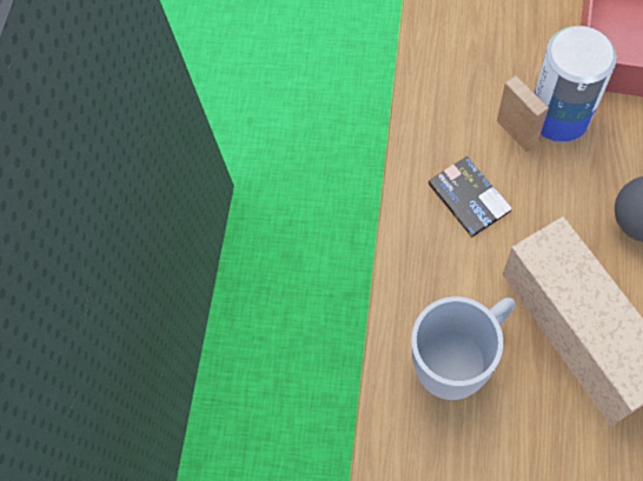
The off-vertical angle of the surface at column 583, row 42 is 90 degrees.
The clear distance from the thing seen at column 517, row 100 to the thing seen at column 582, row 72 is 0.9 cm.
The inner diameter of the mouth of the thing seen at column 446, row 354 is 7.0 cm.
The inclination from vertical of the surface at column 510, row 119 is 0 degrees.
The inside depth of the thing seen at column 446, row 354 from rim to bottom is 8.1 cm.
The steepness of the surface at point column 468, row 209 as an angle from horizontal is 0 degrees.
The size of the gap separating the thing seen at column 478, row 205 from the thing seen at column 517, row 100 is 5.6 cm.
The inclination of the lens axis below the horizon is 67 degrees.
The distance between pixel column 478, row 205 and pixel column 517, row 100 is 11.3 cm.
